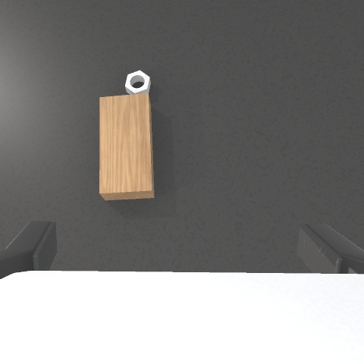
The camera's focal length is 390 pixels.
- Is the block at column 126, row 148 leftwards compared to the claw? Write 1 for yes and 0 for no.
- 1
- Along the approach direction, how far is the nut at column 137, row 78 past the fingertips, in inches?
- 8.0 inches
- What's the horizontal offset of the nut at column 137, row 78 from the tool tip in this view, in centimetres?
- left 1.5 centimetres
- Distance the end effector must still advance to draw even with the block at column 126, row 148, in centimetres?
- 15.0 centimetres
